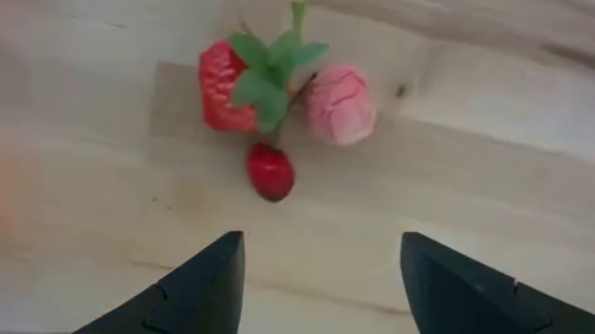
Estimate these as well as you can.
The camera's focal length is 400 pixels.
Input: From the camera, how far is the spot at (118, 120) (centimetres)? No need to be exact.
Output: 15 cm
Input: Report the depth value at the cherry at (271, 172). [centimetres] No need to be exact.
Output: 15 cm
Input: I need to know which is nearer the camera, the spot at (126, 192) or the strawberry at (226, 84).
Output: the strawberry at (226, 84)
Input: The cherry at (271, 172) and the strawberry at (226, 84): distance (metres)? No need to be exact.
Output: 0.04 m
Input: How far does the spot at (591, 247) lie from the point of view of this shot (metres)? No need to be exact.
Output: 0.20 m
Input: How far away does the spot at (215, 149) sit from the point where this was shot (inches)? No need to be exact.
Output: 6 in
